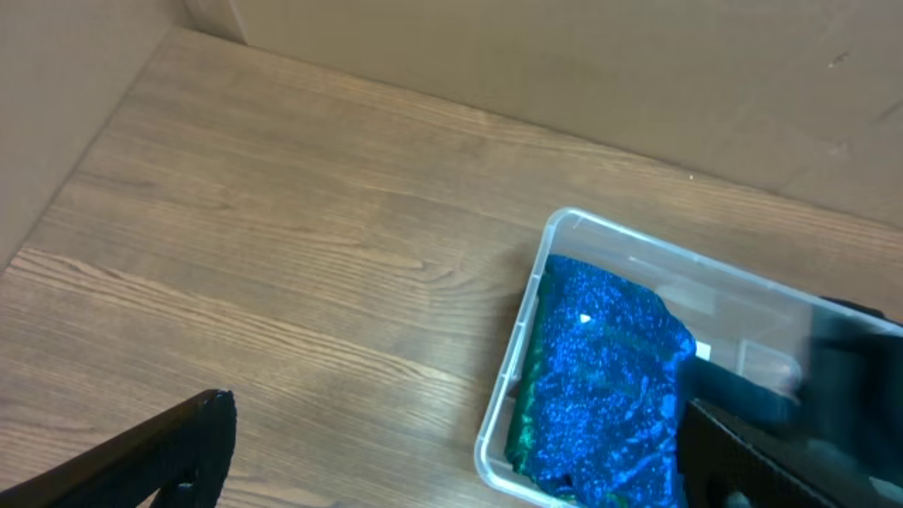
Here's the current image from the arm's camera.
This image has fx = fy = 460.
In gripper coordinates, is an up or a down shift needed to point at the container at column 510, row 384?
down
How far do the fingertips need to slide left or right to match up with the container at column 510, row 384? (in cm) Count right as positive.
5.4
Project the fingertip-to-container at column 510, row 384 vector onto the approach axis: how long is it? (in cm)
27.7
